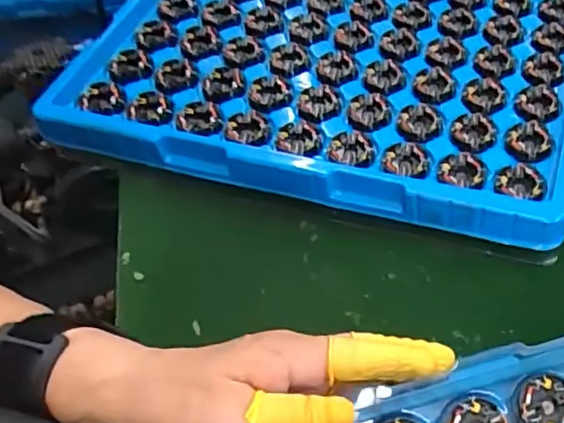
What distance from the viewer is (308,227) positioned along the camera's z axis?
1.296ft

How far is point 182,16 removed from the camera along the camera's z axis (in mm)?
513

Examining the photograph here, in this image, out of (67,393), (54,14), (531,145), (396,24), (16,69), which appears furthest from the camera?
(54,14)

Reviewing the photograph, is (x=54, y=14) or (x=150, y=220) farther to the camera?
(x=54, y=14)

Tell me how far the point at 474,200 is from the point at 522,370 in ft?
0.349

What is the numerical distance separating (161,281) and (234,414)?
0.513 ft

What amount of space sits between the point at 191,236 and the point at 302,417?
183 millimetres

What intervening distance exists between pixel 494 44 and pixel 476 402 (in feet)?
0.956

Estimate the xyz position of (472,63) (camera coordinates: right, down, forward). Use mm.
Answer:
(146, -112, 429)

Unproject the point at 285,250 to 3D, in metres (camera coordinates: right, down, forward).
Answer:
(0.004, 0.027, 0.386)

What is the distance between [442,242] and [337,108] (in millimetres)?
126

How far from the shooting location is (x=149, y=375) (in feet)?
0.886

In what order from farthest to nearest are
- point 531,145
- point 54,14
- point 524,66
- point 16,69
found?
1. point 54,14
2. point 16,69
3. point 524,66
4. point 531,145

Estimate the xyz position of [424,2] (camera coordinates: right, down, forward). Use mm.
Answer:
(121, -173, 483)

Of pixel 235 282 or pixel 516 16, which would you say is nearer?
pixel 235 282

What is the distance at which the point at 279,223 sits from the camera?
40.2 cm

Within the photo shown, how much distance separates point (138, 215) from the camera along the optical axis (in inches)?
16.82

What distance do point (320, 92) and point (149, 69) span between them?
0.135m

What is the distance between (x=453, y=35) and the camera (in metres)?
0.454

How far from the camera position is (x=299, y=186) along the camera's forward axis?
382 millimetres

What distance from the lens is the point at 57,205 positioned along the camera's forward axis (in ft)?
3.020

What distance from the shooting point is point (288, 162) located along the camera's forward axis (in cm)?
38.4

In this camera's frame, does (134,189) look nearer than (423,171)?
No
